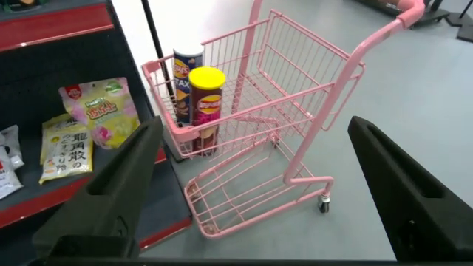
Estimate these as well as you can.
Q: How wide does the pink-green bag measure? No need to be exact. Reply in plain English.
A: About 16 cm, judging by the image.
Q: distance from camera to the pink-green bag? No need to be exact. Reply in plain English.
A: 68 cm or so.
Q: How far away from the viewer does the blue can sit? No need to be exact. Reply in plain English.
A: I'd say 56 cm.
